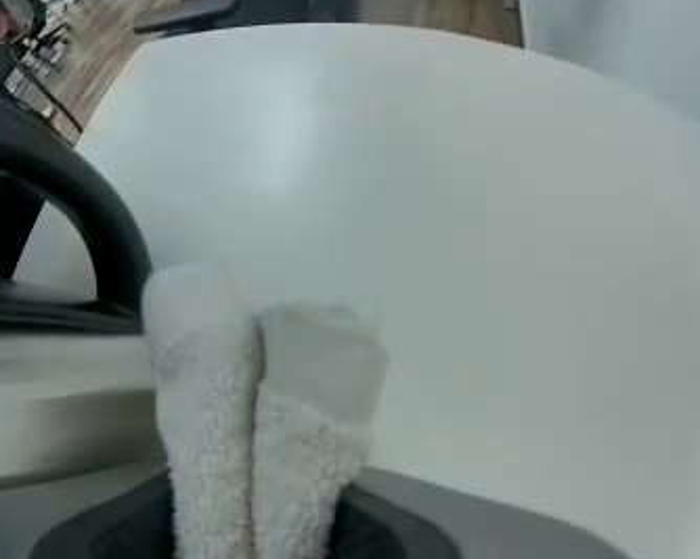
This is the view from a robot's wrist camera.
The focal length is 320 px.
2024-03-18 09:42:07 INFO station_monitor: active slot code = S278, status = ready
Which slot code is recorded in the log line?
The recorded slot code is S278.
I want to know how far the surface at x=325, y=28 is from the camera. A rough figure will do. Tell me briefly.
That's 9 inches.
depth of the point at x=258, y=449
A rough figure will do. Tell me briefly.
Around 3 inches.
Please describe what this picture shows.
The picture shows a smooth, pale tabletop with white, fluffy fabric at the gripper in the foreground, a black curved object and a beige object at the left, and a wood-look floor in the background.
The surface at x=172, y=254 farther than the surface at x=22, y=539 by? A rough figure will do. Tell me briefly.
By about 6 inches.
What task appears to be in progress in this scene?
The gripper appears to be working over the tabletop with white fabric, possibly to wipe it, although the exact task is not certain.
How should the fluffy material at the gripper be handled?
It should be held gently but securely, so that it neither slips nor snags.
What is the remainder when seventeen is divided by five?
The remainder is two.
